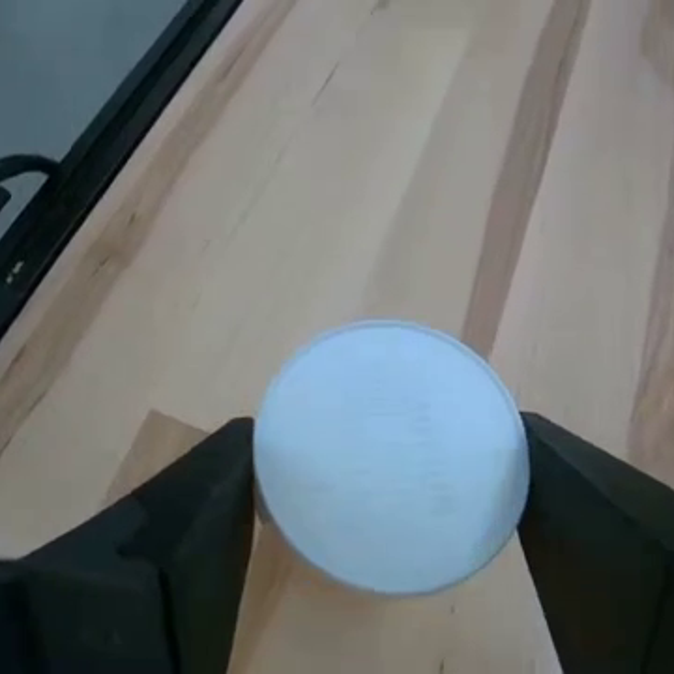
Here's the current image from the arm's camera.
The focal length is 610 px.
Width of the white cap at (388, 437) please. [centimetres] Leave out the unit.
4.2
